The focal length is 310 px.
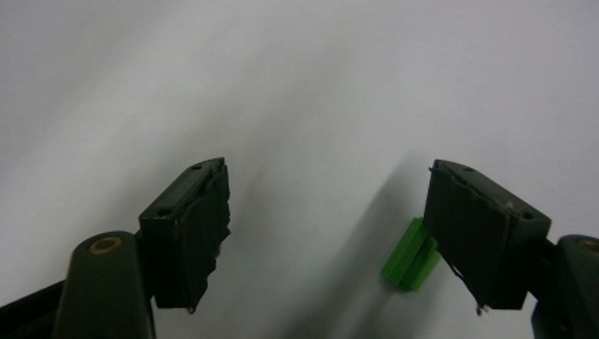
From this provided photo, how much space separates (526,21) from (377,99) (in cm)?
7.7

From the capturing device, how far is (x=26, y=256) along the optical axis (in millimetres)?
107

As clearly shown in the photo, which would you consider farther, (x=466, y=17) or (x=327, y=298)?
(x=466, y=17)

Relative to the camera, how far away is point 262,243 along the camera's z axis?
4.31 inches

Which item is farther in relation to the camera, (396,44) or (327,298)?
(396,44)

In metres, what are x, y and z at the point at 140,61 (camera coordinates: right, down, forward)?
(-0.066, -0.045, 0.126)

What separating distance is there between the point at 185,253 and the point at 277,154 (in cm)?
5.8

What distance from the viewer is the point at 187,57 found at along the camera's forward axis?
127mm

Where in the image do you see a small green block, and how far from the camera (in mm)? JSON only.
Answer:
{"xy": [410, 256], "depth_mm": 105}

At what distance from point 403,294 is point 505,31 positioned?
0.119m

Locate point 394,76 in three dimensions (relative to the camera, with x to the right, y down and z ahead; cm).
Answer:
(3.9, -3.8, 12.6)

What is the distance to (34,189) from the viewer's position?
11.3cm

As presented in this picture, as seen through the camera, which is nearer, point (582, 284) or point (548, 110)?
point (582, 284)

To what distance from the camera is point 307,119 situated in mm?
121

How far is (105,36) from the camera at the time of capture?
0.421ft

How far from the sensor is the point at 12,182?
11.3 cm

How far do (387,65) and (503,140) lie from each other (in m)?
0.055

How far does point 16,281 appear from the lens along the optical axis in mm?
105
